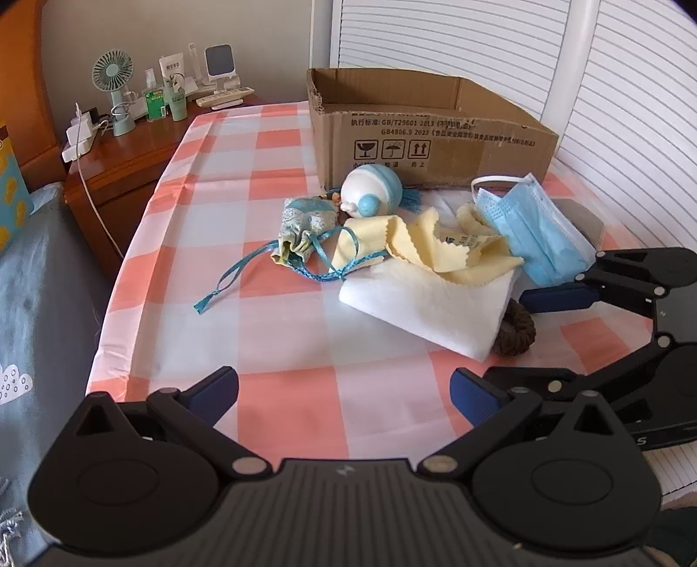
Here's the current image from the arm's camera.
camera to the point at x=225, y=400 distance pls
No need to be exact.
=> 12 cm
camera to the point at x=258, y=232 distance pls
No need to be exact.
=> 25 cm
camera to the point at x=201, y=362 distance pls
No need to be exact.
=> 17 cm
